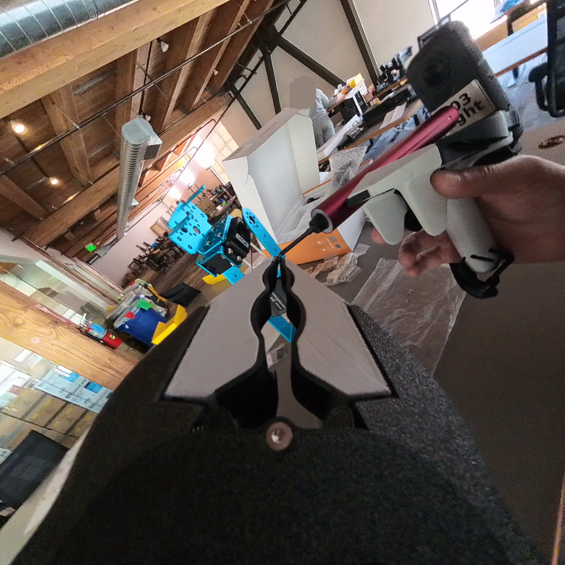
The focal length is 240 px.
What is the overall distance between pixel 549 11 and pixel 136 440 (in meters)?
2.35

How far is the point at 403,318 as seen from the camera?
1.246 feet

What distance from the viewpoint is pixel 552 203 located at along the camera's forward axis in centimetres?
17.0

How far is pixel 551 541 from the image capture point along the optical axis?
0.583 feet

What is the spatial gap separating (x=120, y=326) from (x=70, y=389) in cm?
101.1

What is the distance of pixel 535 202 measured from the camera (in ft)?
0.57

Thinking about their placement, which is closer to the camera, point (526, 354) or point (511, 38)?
point (526, 354)

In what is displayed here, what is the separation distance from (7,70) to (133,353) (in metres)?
3.26

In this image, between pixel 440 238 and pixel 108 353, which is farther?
pixel 108 353

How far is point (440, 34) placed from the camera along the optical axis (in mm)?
184

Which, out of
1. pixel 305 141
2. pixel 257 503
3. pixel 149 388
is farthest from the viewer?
pixel 305 141

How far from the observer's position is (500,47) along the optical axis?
1850mm

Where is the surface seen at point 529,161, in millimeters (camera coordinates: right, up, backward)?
(170, 83, -163)

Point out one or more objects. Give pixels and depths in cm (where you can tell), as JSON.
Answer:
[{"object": "clear plastic bag", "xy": [406, 309]}, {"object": "open white box", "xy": [275, 171], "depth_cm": 74.2}, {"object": "person", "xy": [321, 116]}, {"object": "screwdriver", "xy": [342, 205], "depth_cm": 15.7}]

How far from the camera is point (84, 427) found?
11.110 feet

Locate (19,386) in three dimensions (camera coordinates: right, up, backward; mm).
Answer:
(-3340, -1325, -3011)

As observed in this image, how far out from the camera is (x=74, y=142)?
389.0cm

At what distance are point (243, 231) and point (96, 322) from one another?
4.41 metres
